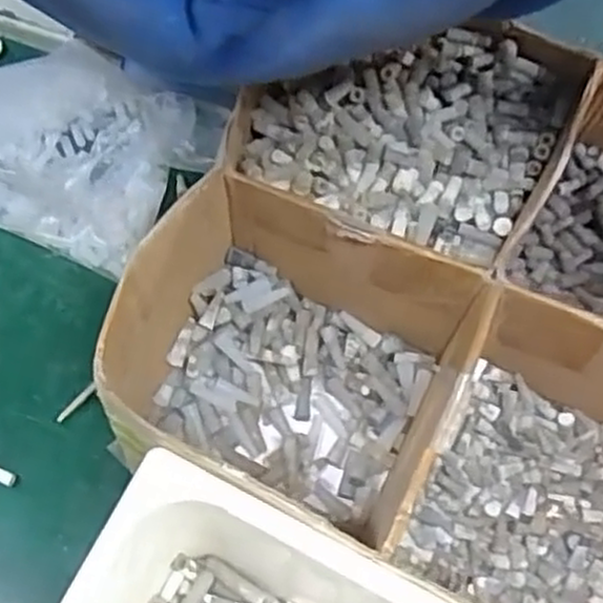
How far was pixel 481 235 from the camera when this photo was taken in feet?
1.24

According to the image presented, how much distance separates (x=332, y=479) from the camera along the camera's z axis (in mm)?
421

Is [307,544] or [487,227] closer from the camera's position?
[307,544]

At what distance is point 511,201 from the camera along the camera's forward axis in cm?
39.1

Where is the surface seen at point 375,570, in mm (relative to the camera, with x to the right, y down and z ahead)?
(27, 102, 304)

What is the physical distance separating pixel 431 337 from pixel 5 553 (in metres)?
0.25

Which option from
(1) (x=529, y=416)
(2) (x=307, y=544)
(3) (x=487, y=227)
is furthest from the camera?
(1) (x=529, y=416)

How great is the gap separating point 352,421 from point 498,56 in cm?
19.7

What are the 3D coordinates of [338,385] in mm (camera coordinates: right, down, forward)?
(19, 46, 435)

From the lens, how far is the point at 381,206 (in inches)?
15.27

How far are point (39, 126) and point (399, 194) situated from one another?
24.2 centimetres

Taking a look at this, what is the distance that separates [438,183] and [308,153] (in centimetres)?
6.4

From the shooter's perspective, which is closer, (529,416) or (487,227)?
(487,227)

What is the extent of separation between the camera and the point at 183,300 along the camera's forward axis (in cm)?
41.2

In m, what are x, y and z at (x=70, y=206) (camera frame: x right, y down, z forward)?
(-0.140, -0.056, 0.482)

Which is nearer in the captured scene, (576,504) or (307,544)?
(307,544)

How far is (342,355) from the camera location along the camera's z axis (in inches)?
17.16

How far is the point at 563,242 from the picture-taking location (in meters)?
0.44

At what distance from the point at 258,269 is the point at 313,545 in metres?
0.16

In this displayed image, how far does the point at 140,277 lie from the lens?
35.3cm

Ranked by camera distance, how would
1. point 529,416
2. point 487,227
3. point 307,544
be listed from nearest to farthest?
point 307,544
point 487,227
point 529,416

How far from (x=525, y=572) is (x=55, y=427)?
25.9 centimetres

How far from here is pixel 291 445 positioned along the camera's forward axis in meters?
0.41
